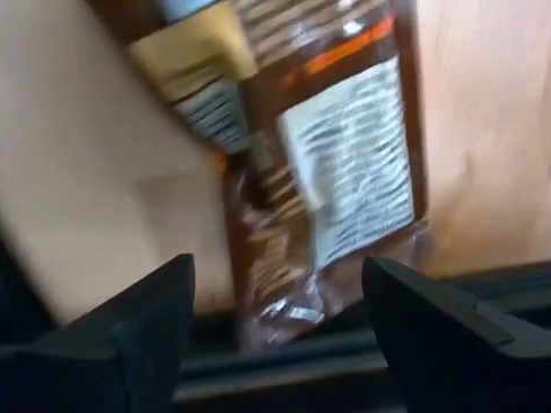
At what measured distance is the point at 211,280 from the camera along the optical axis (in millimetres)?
144

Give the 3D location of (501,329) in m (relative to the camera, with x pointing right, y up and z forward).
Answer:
(0.038, -0.021, 0.065)

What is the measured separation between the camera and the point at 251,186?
104 millimetres

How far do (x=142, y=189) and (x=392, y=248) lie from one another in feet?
0.291

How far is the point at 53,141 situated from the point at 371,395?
161 mm

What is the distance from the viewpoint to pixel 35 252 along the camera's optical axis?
4.96 inches

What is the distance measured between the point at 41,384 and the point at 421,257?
137 millimetres

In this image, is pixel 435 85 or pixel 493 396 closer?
pixel 493 396

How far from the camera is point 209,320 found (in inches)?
5.92

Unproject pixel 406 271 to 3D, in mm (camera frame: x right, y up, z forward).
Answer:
(32, -16, 95)

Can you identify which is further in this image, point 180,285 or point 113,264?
point 113,264

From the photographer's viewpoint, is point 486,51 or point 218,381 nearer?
point 486,51

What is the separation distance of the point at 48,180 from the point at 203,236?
54mm

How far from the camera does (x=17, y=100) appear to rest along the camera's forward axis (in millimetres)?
100

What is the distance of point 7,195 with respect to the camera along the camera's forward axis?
0.376 feet

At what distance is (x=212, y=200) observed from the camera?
125 mm

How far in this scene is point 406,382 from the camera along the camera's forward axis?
9.5 cm
